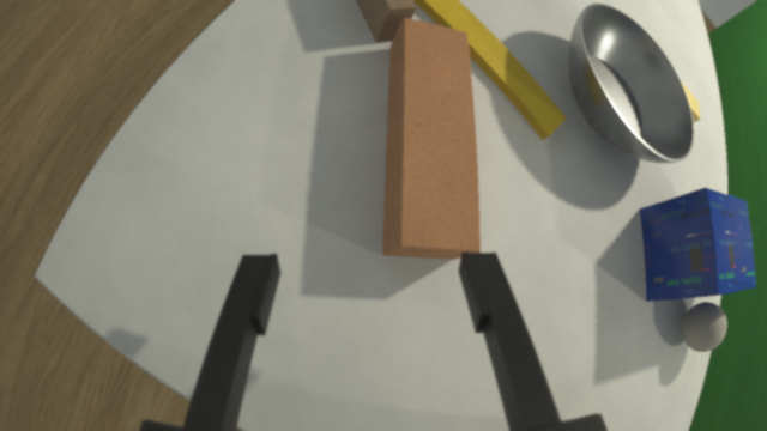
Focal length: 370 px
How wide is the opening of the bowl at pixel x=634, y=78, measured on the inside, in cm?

13.3 centimeters

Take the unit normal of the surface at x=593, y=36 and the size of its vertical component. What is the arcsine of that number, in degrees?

36 degrees

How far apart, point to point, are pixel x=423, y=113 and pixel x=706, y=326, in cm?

27.2 centimeters

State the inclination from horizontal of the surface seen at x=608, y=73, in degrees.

0 degrees

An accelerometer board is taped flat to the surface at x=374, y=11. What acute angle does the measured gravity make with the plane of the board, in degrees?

0 degrees

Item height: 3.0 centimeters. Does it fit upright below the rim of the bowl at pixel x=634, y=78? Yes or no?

yes

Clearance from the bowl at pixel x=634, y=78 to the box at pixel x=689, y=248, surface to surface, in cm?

2.4 centimeters

